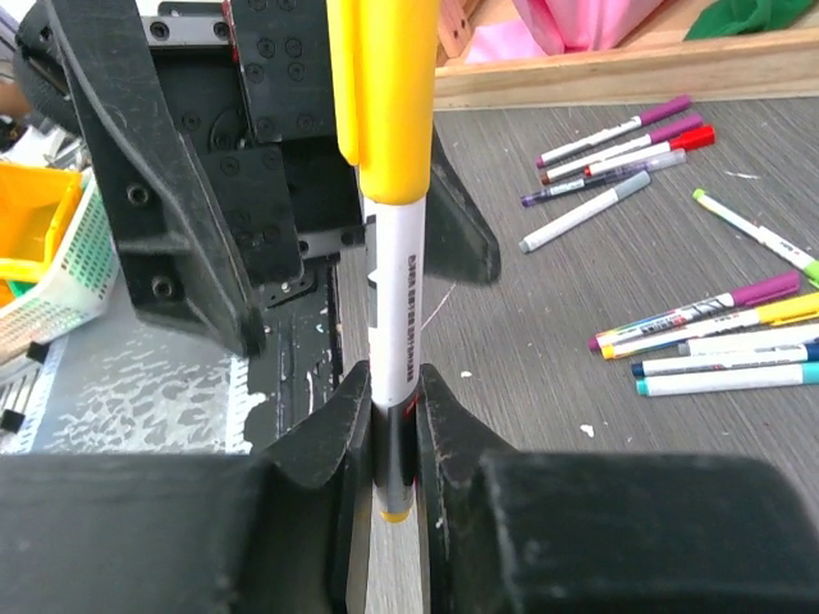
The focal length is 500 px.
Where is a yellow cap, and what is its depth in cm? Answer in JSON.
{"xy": [381, 39], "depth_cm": 6.4}
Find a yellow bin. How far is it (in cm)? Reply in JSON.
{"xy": [39, 197], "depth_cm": 78.2}
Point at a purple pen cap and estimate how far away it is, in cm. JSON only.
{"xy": [777, 287], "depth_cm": 33.1}
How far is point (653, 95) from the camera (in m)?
0.467
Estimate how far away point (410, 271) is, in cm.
8.8
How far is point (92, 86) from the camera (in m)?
0.131
